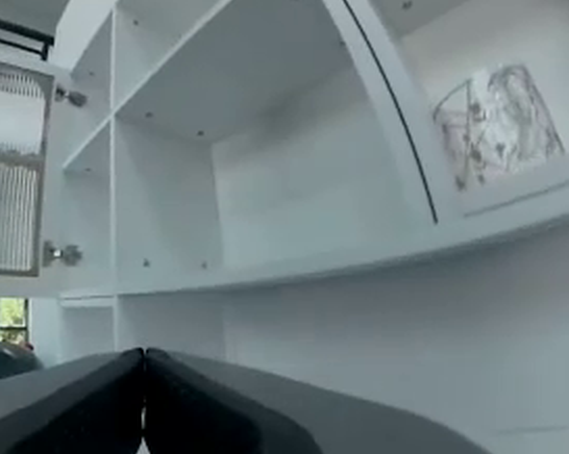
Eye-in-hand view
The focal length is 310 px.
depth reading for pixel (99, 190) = 68.9 cm.
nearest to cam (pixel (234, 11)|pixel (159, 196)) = Pixel (234, 11).
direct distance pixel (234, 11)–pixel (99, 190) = 56.5 cm.
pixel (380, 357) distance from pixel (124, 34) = 75.0 cm.
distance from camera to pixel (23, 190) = 52.4 cm.
